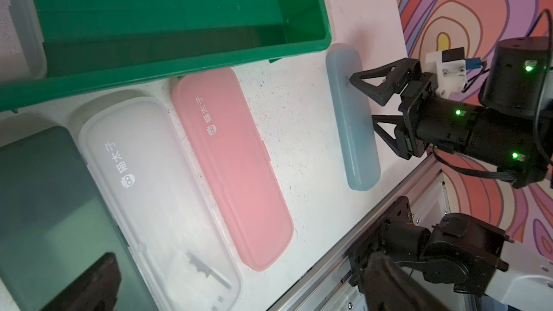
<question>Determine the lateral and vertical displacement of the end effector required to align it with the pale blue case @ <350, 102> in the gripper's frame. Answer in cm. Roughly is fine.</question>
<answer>17 cm to the right, 7 cm down.</answer>
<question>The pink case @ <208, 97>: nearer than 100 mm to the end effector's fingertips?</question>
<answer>Nope.</answer>
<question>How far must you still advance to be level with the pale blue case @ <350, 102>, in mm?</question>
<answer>313 mm.</answer>
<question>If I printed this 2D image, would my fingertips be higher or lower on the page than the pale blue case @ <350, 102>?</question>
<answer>Lower.</answer>
